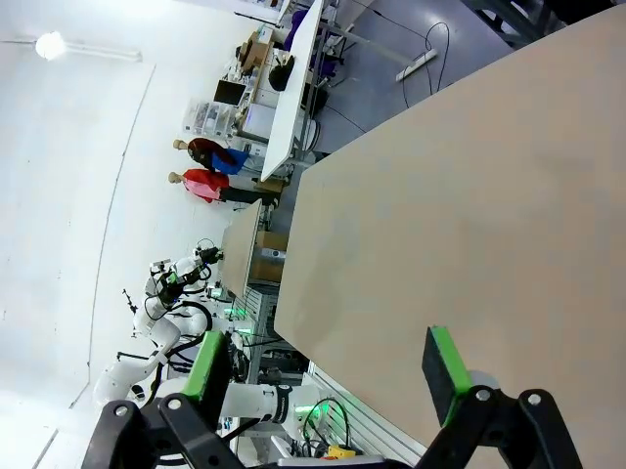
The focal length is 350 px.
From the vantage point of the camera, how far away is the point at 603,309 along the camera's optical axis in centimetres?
26.8

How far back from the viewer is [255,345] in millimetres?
2000

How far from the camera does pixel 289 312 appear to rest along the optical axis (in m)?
1.136

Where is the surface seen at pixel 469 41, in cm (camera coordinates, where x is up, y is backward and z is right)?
(120.0, -176.1, 93.2)

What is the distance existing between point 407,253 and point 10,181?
561.4 cm

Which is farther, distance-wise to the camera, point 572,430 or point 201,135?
point 201,135

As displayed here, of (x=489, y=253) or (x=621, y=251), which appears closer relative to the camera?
(x=621, y=251)

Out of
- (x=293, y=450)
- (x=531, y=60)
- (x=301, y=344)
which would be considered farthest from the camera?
(x=293, y=450)

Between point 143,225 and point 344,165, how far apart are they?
4467 mm

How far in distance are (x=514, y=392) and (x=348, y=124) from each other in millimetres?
3189

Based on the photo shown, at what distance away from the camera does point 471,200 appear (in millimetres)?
485

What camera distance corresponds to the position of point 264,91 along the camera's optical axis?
3.596 metres

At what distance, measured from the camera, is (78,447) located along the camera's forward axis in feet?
9.779

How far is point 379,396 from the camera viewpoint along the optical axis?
590 millimetres

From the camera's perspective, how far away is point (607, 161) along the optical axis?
0.285 meters

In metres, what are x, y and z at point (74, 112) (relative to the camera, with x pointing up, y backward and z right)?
(1.847, -4.060, -3.453)

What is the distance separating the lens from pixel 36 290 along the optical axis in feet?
13.196

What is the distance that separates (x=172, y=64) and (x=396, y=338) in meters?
5.302

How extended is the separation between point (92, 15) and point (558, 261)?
594.7cm

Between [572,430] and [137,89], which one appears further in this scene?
[137,89]

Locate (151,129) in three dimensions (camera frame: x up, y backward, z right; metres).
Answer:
(1.595, -4.544, -2.338)

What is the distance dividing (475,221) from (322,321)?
20.42 inches

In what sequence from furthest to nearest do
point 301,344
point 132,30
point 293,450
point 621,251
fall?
point 132,30 > point 293,450 > point 301,344 > point 621,251
